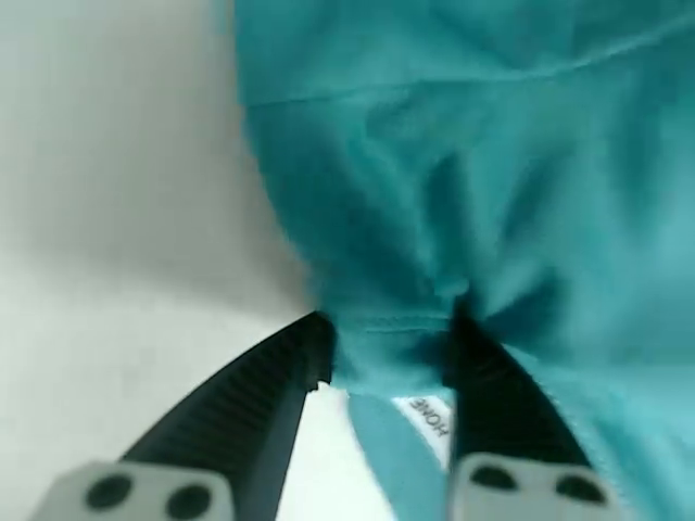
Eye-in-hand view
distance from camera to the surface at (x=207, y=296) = 12.0 centimetres
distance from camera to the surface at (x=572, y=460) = 8.1 centimetres
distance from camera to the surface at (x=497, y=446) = 8.4 centimetres
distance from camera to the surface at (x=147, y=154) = 10.4 centimetres
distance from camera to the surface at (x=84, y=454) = 14.1 centimetres
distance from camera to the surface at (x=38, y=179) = 10.6 centimetres
